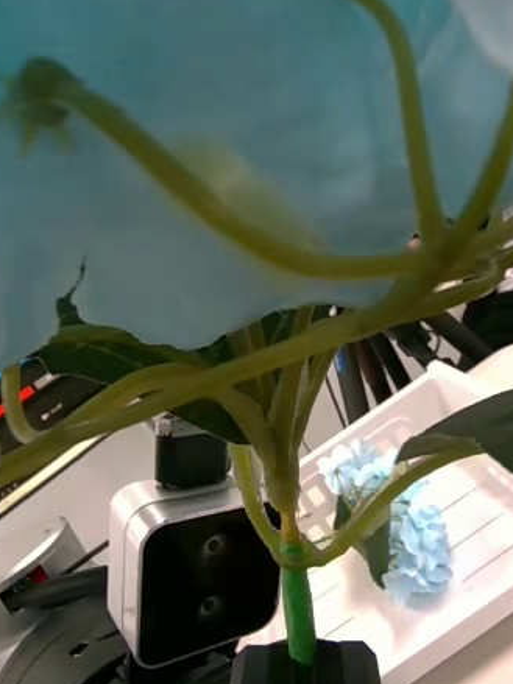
1. Please estimate how far pixel (353,374) lies from the blue bloom at (410,535). Tell me briefly.
About 44.9cm apart.
